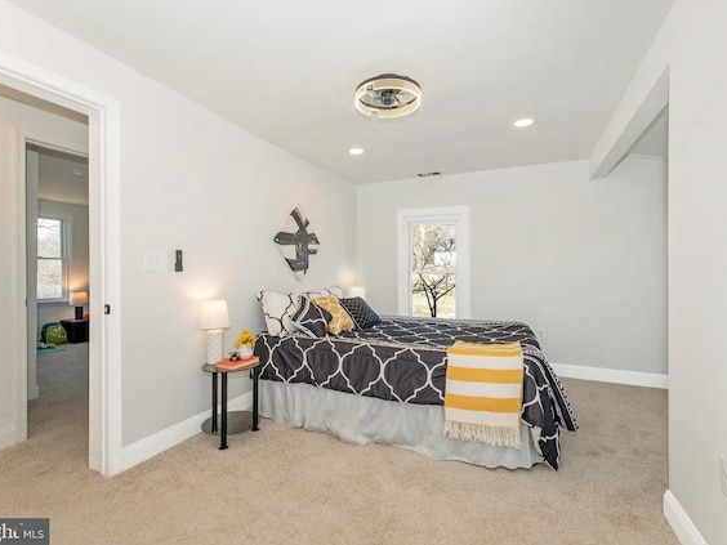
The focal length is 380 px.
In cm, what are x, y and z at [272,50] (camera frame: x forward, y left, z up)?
(214, 50, 124)

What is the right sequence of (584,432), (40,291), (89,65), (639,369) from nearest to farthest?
(89,65)
(584,432)
(639,369)
(40,291)

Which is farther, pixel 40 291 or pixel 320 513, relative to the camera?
pixel 40 291

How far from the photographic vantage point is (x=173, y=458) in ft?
8.08

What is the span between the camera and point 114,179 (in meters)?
2.29

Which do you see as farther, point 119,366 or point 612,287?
point 612,287

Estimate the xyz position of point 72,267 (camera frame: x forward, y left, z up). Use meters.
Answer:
(7.04, 5.25, 0.09)

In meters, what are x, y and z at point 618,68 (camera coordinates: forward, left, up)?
(2.26, -1.53, 1.22)

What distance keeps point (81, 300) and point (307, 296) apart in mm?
5728

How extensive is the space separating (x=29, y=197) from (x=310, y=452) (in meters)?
3.15

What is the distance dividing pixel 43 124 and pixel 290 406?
2.78m

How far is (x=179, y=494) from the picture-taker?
208cm

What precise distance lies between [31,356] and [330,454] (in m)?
2.94

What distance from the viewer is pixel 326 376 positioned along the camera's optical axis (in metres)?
2.82

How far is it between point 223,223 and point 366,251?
2.51 metres

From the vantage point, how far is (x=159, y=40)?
6.85ft

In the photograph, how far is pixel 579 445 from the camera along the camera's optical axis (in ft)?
8.51

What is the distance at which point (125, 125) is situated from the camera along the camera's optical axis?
236 centimetres

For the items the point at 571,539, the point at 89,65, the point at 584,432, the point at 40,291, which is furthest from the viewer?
the point at 40,291

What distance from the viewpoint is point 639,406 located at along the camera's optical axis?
10.9 ft

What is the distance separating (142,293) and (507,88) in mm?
2715

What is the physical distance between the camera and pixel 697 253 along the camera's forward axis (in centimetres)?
151

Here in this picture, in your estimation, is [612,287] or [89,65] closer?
[89,65]
